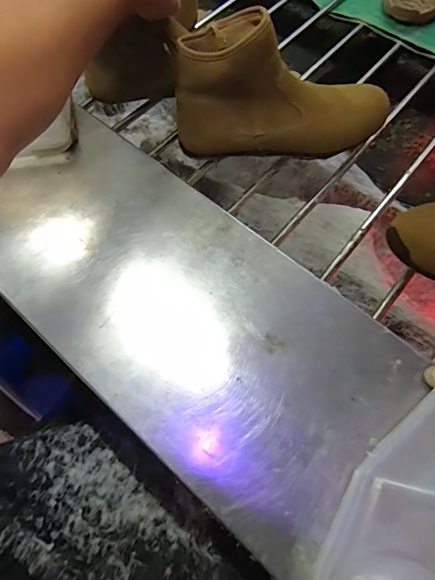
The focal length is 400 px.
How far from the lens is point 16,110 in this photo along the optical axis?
0.832ft

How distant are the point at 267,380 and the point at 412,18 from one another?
649mm

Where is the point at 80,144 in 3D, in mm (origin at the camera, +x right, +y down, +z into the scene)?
(-179, -190, 492)

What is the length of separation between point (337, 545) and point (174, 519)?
0.199m

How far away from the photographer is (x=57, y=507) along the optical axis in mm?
416

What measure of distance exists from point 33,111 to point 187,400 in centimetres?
28.1

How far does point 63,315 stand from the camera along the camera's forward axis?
1.344 feet

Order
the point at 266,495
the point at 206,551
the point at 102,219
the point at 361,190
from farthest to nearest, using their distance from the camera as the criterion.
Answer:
the point at 361,190 > the point at 102,219 > the point at 206,551 > the point at 266,495

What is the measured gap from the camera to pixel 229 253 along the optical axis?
44.7 cm

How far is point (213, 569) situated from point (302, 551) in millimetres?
100

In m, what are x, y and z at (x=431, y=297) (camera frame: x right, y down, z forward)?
(0.351, 0.008, 0.693)

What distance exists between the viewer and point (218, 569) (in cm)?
40.2

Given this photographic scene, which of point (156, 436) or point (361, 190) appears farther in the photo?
point (361, 190)

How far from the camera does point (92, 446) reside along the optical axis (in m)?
0.475

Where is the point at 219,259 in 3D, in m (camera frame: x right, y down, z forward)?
(0.002, -0.035, 0.442)

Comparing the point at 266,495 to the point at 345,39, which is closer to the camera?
the point at 266,495

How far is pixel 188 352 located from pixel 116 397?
0.262ft

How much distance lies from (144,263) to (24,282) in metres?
0.131

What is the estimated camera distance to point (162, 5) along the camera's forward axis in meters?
0.398

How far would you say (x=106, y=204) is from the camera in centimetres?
46.5

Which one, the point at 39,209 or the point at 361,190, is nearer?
the point at 39,209

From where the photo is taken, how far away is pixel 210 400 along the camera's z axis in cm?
38.9

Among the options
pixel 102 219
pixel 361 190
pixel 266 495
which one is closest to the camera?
pixel 266 495
